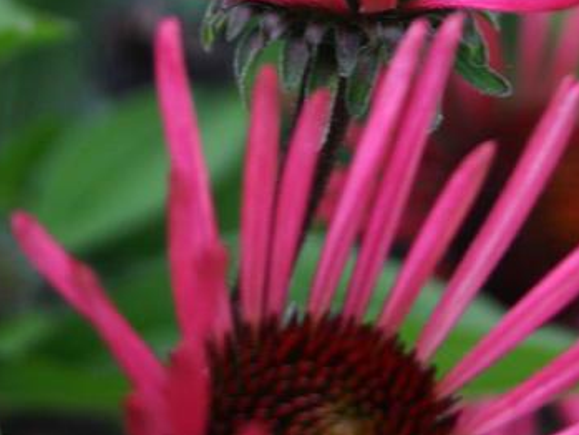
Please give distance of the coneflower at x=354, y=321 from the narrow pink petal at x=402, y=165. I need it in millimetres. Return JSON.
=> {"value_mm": 20}
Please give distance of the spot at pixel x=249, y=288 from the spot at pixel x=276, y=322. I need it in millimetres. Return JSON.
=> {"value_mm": 5}
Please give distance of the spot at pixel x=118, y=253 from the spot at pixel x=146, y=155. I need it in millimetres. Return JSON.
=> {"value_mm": 40}
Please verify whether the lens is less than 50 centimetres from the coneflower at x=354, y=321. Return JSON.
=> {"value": true}
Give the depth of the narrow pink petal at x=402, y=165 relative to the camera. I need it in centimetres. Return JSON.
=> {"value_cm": 30.3}
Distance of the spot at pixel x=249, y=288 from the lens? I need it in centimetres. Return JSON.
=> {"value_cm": 30.2}
